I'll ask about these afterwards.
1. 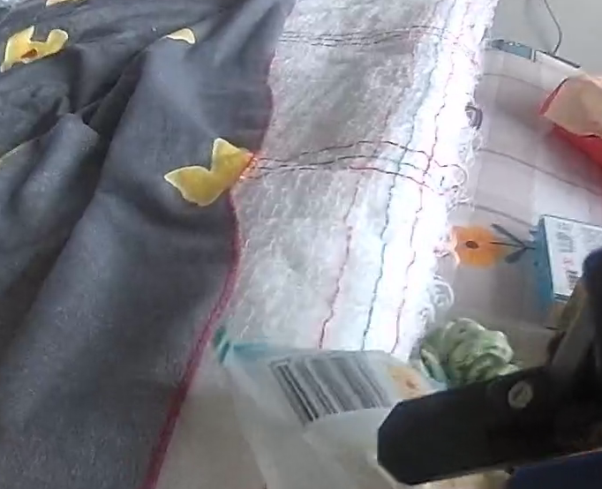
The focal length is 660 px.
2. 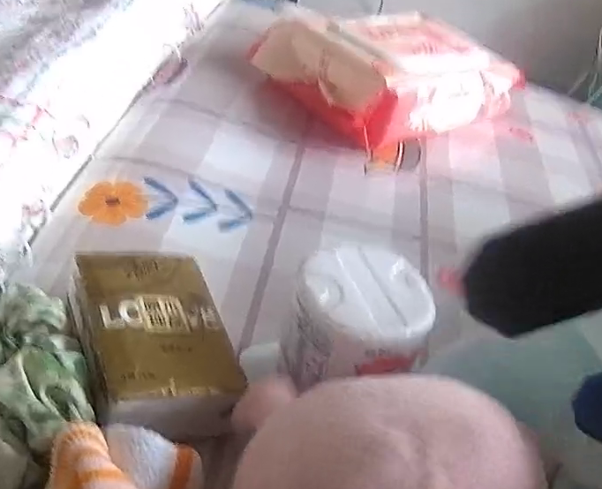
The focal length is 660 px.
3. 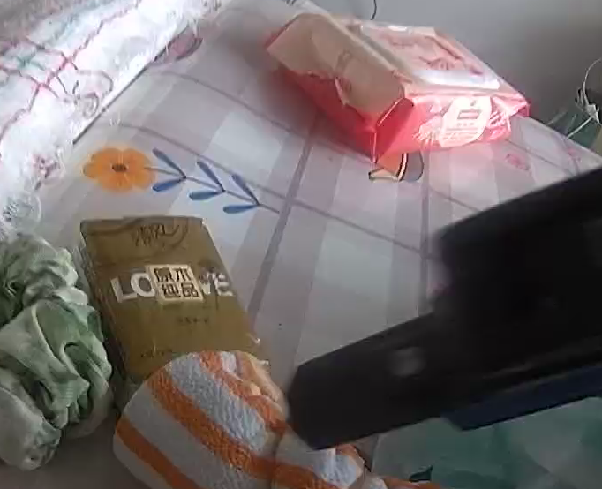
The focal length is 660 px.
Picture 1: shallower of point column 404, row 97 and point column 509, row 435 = point column 509, row 435
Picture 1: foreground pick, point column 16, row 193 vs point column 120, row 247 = point column 120, row 247
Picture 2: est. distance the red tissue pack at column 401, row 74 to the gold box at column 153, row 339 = 26 centimeters
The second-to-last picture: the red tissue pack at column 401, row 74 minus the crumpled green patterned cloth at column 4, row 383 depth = 22 centimeters
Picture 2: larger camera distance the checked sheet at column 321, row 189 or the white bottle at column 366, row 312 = the checked sheet
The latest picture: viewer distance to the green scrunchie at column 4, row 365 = 17 centimeters
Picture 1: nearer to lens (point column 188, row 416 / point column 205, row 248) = point column 188, row 416
